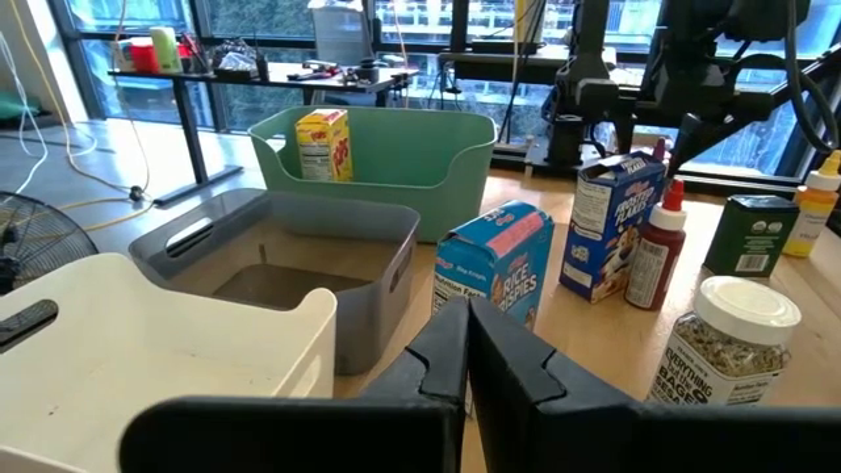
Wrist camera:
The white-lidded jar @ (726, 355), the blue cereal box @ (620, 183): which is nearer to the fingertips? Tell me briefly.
The white-lidded jar — that one's closer.
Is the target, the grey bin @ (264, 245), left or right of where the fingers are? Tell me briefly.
That's left.
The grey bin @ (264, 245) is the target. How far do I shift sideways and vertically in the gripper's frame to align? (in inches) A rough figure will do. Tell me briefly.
It's 7 inches left and 4 inches down.
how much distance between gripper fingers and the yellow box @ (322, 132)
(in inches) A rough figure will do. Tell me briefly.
That's about 16 inches.
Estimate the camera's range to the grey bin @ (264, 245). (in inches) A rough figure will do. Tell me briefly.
Approximately 17 inches.
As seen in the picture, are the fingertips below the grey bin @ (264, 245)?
Yes.
